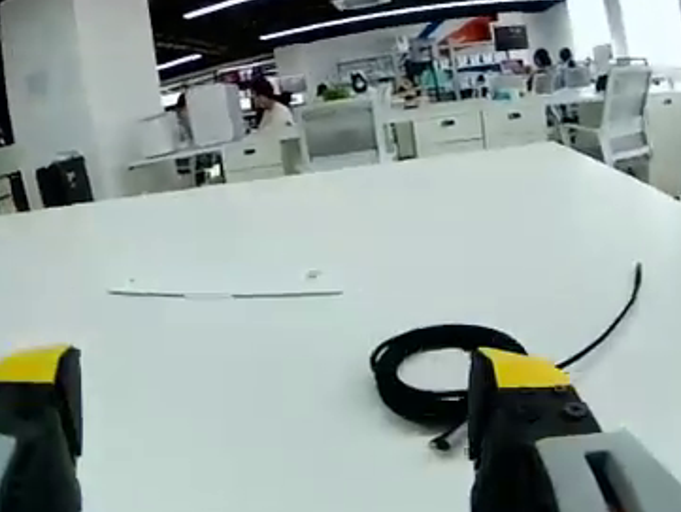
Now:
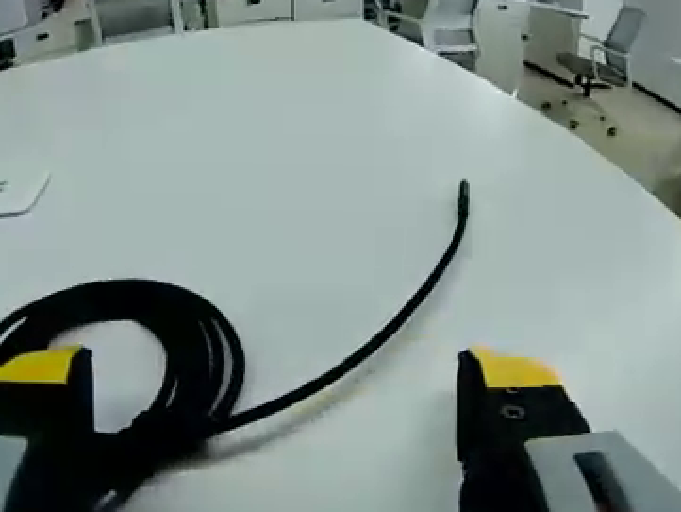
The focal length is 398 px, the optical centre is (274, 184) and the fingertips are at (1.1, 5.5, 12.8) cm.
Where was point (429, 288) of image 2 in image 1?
[600, 340]
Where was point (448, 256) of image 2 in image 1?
[621, 315]
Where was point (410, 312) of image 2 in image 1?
[576, 359]
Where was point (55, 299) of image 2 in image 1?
[404, 337]
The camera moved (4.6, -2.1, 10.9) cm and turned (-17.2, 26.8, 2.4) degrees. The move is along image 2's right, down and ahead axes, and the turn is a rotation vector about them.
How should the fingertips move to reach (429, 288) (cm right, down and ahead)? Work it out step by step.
Match in image 1: (600, 340)
Lens distortion: too large to triangulate
Depth by eye ≈ 14.6 cm
Right of the camera ≈ 6.1 cm
Down from the camera ≈ 4.1 cm
Offset = (right, down, depth) - fingertips = (6.1, 4.1, 14.6) - (1.1, 5.5, 12.8) = (5.0, -1.4, 1.8) cm
Is that point where the fingertips would close? no
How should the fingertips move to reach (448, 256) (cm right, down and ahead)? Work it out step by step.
Match in image 1: (621, 315)
Lens distortion: too large to triangulate
Depth by eye ≈ 16.1 cm
Right of the camera ≈ 7.6 cm
Down from the camera ≈ 3.2 cm
Offset = (right, down, depth) - fingertips = (7.6, 3.2, 16.1) - (1.1, 5.5, 12.8) = (6.5, -2.3, 3.3) cm
Is that point where the fingertips would close? no
